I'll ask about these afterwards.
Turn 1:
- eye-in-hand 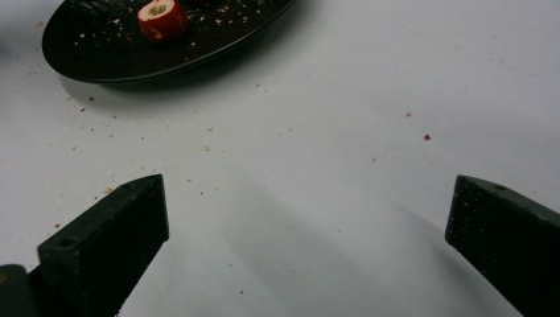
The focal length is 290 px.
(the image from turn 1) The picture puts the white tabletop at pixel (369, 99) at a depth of 5.9 in.
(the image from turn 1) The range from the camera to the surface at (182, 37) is 7.8 in.
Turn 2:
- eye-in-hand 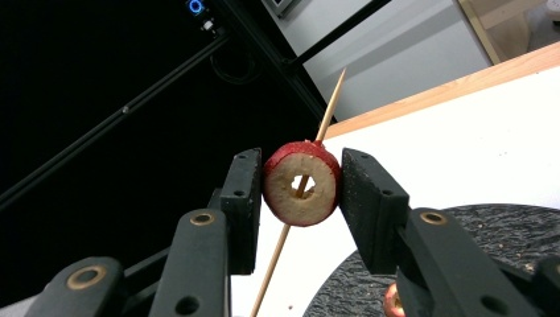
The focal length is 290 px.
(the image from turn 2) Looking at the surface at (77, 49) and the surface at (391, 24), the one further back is the surface at (391, 24).
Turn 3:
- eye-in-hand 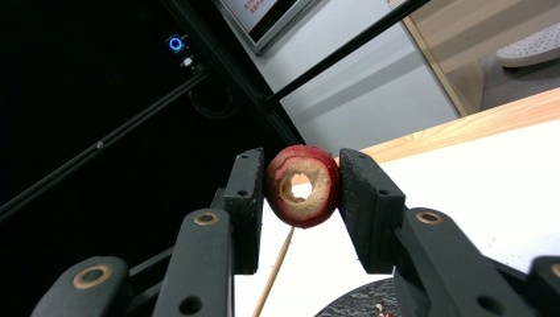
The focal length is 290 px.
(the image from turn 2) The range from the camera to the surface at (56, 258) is 38.9 in.
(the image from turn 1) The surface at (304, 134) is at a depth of 5.7 in.
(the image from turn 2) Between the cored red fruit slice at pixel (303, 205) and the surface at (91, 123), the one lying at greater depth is the surface at (91, 123).
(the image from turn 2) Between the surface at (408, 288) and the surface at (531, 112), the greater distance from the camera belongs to the surface at (531, 112).
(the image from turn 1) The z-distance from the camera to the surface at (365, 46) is 6.8 in.
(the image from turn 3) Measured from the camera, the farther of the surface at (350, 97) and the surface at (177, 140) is the surface at (350, 97).
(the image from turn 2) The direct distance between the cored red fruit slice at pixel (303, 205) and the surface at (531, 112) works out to 10.4 in.
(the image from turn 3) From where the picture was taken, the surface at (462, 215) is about 9.9 in away.
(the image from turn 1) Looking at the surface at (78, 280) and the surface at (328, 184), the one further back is the surface at (328, 184).
